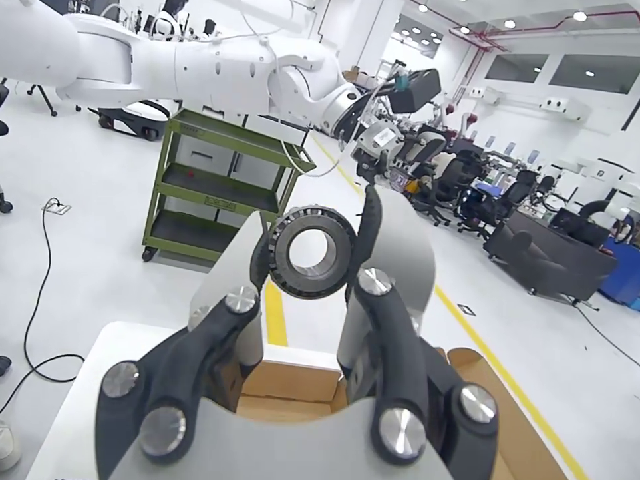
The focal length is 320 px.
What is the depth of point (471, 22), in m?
5.84
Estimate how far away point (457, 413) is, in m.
0.06
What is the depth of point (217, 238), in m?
1.81
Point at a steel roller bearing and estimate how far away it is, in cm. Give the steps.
Pixel: (323, 278)
Edges: (301, 297), (318, 206)
Size in pixels = sqrt((318 - 301)**2 + (297 - 206)**2) = 93 px
True size ~ 3.6 cm
Distance from the camera = focal length * true size / size in pixels = 320 * 3.6 / 93 = 12.4 cm
